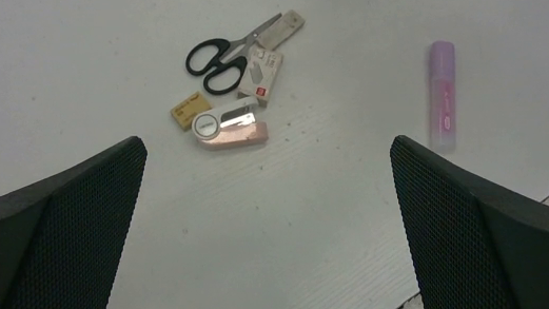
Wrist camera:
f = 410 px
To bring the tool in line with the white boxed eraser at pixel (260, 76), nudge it left.
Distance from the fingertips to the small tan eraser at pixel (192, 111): 10 inches.
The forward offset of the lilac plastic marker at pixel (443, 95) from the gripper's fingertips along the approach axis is 8 inches.
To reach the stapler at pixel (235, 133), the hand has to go left.
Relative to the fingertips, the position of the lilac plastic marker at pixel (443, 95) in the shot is higher.
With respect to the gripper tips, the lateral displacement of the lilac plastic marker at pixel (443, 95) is 7 inches to the right.
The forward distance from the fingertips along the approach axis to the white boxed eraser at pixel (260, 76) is 8 inches.
